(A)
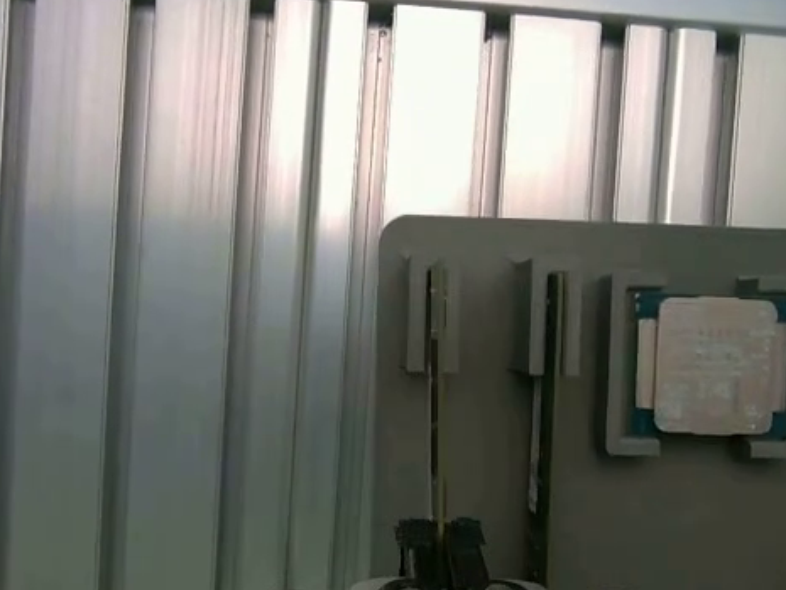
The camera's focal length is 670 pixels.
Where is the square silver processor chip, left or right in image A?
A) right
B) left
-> A)
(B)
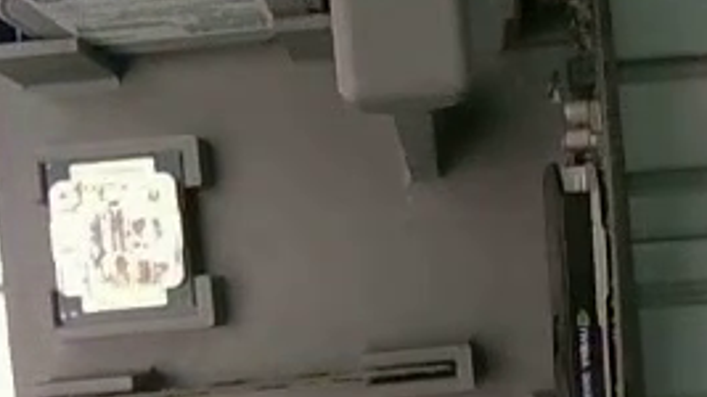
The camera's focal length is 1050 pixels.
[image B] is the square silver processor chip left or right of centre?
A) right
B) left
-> B)
